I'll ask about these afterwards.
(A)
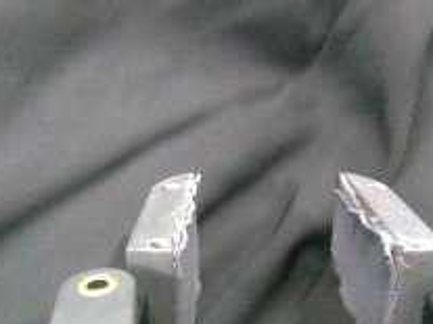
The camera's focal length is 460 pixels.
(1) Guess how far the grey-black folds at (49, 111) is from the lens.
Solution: ~194 mm
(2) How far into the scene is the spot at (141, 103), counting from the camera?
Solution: ~205 mm
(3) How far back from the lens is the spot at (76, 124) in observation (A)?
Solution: ~194 mm
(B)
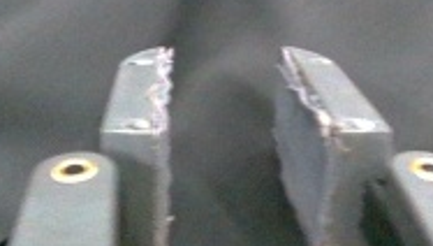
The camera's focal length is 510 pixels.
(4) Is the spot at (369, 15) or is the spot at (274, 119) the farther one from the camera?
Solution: the spot at (369, 15)
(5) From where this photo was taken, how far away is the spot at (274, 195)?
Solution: ~111 mm
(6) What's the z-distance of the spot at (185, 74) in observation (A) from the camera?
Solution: ~216 mm
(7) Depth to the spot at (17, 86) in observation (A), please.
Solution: ~193 mm
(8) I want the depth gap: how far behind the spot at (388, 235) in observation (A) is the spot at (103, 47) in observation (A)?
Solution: ~132 mm
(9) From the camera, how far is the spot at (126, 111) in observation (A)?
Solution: ~202 mm
